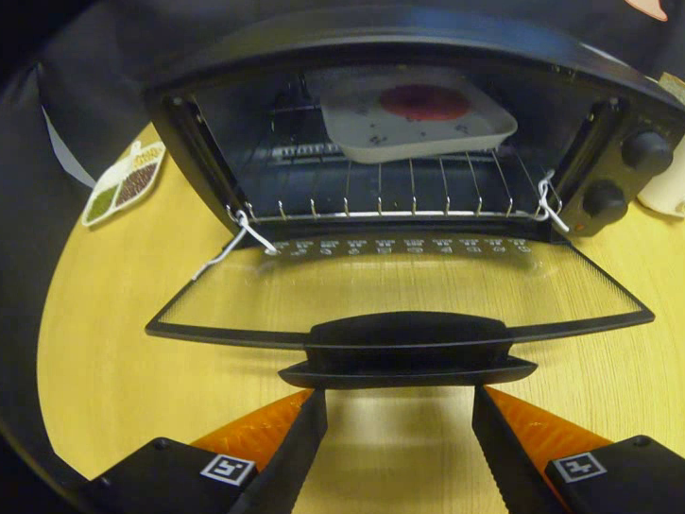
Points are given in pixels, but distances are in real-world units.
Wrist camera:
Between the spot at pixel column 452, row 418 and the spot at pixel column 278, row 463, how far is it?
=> 0.126 m.
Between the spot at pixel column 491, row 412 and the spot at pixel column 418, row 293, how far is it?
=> 0.117 m.
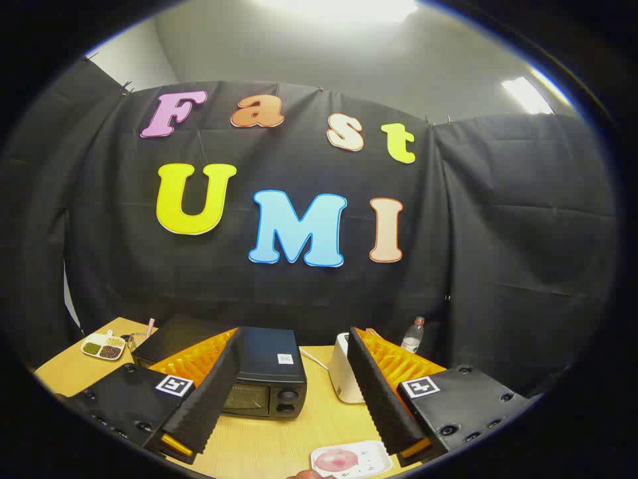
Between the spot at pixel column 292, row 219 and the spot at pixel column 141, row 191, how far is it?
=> 0.589 m.
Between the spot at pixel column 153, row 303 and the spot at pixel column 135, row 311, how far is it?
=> 0.114 m.
